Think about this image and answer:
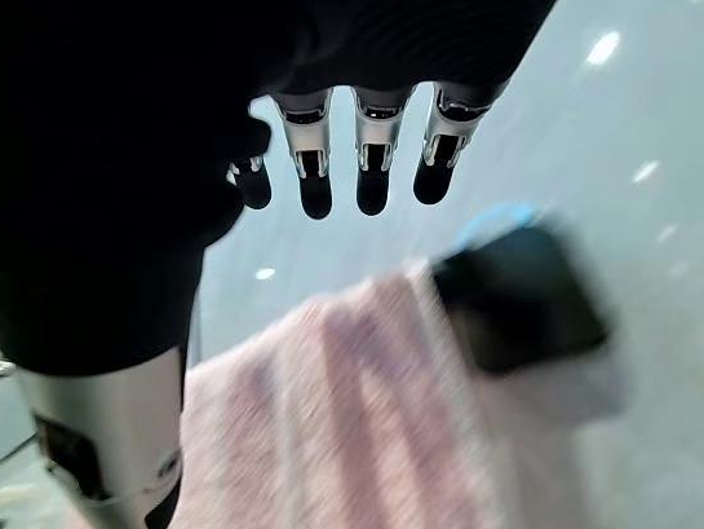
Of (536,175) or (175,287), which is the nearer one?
(175,287)

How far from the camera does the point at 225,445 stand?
0.841ft

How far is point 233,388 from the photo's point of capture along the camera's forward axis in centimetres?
27.1

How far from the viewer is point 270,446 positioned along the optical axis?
0.746 feet

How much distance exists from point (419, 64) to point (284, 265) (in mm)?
295

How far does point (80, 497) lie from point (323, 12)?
0.092m

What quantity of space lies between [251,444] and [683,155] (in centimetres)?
26.7

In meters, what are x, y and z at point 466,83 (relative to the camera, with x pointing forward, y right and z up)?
(0.100, 0.027, 0.042)

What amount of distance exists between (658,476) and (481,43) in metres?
0.168

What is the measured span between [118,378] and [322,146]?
0.116 metres

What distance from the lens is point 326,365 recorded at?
0.223m

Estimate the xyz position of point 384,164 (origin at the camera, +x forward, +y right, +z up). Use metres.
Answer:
(0.173, 0.013, 0.041)

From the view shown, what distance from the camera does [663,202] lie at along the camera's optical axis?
0.191 metres

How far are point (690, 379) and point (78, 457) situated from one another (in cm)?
20.4

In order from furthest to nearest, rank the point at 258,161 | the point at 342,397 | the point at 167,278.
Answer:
the point at 342,397 → the point at 258,161 → the point at 167,278

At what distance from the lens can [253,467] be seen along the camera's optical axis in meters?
0.231

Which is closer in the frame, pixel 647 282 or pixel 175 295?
pixel 175 295

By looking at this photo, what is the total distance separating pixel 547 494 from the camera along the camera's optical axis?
17.4cm

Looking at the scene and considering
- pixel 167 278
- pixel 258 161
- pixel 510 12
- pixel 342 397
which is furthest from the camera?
pixel 342 397

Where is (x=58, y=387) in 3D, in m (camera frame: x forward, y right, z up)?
(0.059, -0.044, -0.019)

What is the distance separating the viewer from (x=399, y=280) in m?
0.215

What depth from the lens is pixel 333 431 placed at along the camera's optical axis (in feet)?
0.682
